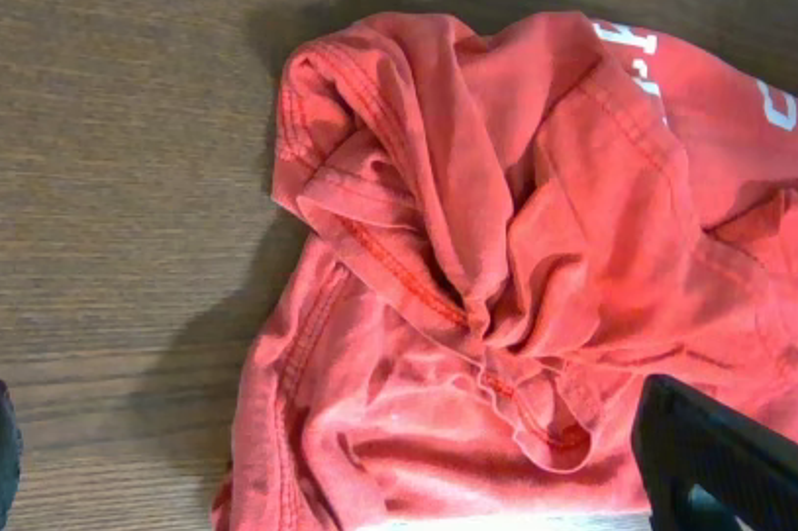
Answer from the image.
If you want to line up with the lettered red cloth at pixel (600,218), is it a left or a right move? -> Right
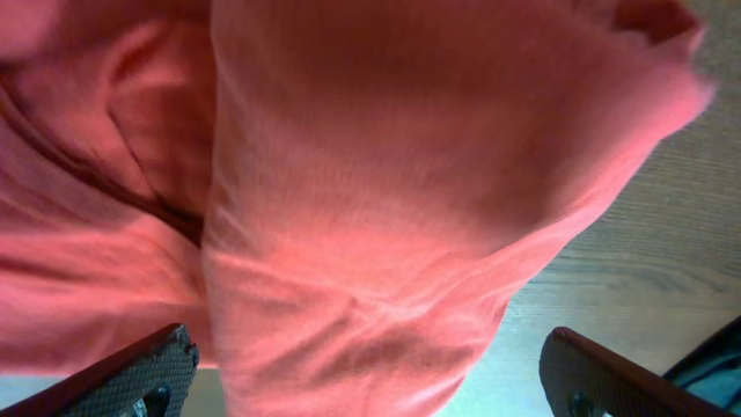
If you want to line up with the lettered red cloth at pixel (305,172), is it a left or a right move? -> Left
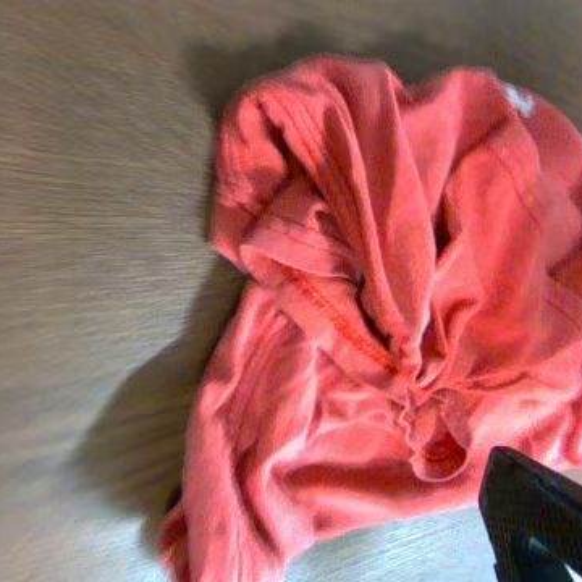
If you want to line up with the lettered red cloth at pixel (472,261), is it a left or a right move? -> Right
